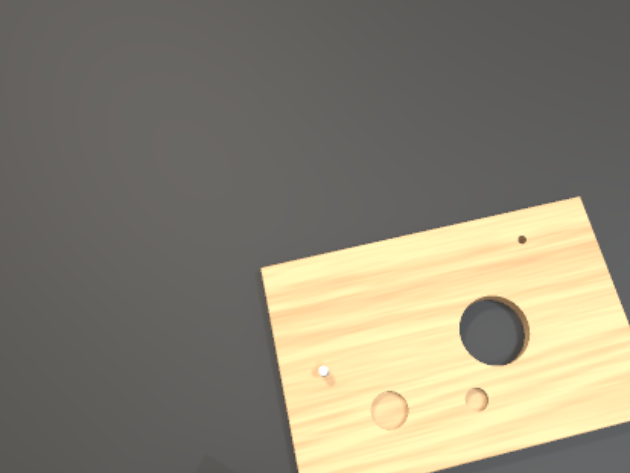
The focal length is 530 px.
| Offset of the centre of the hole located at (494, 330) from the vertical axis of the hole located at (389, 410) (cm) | 6.2 centimetres |
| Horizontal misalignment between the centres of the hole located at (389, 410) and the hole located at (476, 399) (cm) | 4.0 centimetres |
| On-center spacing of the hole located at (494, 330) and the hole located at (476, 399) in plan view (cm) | 3.4 centimetres |
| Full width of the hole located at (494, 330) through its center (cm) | 3.4 centimetres |
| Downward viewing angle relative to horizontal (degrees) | 70 degrees |
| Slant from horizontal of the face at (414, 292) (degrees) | 0 degrees |
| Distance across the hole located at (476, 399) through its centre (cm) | 1.1 centimetres |
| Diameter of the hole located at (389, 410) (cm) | 1.7 centimetres |
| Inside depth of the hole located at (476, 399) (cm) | 0.4 centimetres |
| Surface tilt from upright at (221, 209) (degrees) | 90 degrees |
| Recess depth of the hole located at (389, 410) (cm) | 0.4 centimetres |
